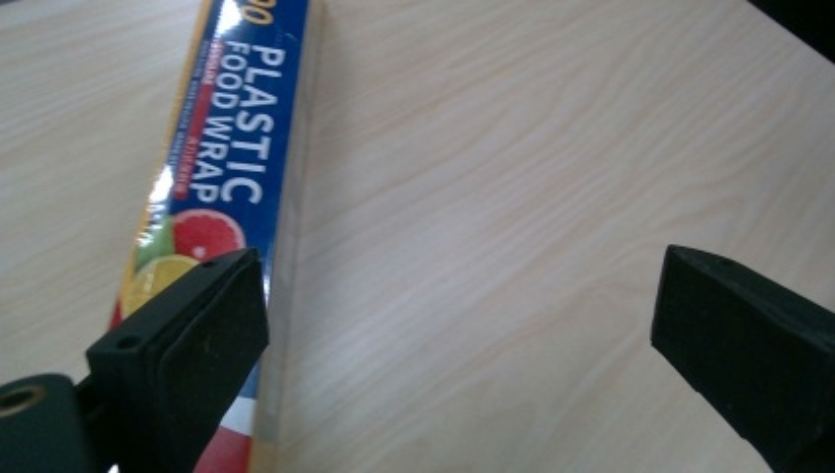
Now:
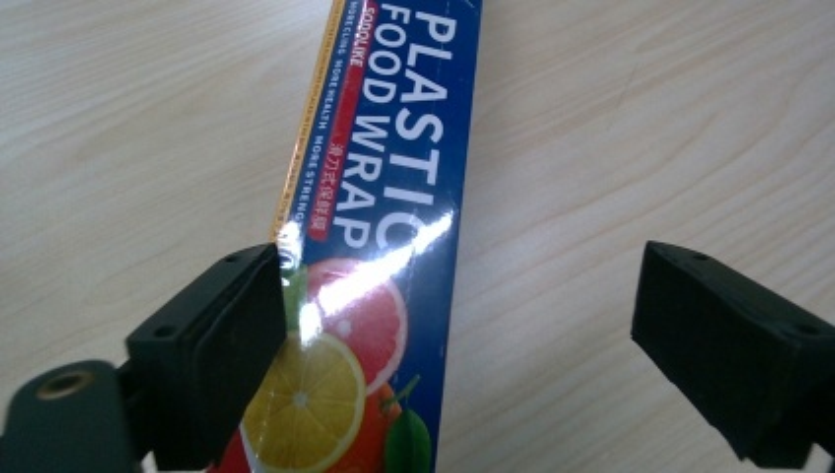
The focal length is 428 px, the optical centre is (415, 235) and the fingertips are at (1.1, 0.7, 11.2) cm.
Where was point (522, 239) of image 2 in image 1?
[361, 207]
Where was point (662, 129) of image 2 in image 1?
[468, 121]
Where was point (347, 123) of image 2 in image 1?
[201, 122]
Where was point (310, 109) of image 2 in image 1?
[174, 115]
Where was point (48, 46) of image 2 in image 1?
out of view
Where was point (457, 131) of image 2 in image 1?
[283, 123]
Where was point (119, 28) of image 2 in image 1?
[17, 68]
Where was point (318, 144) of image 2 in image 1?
[180, 138]
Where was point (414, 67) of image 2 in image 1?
[252, 83]
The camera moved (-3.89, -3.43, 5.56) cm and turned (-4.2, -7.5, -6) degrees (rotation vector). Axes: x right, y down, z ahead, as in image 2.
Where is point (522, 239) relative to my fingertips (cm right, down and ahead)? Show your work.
Same point in image 1: (361, 207)
Lens distortion: small
Without the rotation = (361, 207) rotated by (4.2, 7.5, 6) degrees = (422, 173)
Shift in x = 422 - 522 = -100 px
Pixels from centre = 422 - 415 = 7 px
Depth = (focal length · move right - pixels from centre · move ahead) / shift = (428 · (-3.89) - 7 · 5.56) / (-100) = (-1664.92 - 38.92) / (-100) = -1703.84 / (-100) = 17.0 cm
Right of the camera = (x - centre x) · depth / focal length = (522 - 415) · 17.0 / 428 = 4.2 cm
Down from the camera = (y - centre y) · depth / focal length = (239 - 235) · 17.0 / 428 = 0.2 cm
From the fingertips = (right, down, depth) - fingertips = (4.2, 0.2, 17.0) - (1.1, 0.7, 11.2) = (3.1, -0.5, 5.8) cm
Between the fingers? no
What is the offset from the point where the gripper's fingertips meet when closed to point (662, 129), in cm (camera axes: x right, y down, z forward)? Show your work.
Same point in image 1: (468, 121)
Lens distortion: small
Without the rotation = (468, 121) rotated by (4.2, 7.5, 6) degrees = (542, 93)
Shift in x = 542 - 662 = -120 px
Pixels from centre = 542 - 415 = 127 px
Depth = (focal length · move right - pixels from centre · move ahead) / shift = (428 · (-3.89) - 127 · 5.56) / (-120) = (-1664.92 - 706.12) / (-120) = -2371.04 / (-120) = 19.8 cm
Right of the camera ≈ 11.6 cm
Down from the camera ≈ -5.0 cm
From the fingertips = (right, down, depth) - fingertips = (11.6, -5.0, 19.8) - (1.1, 0.7, 11.2) = (10.5, -5.7, 8.6) cm
Between the fingers? no
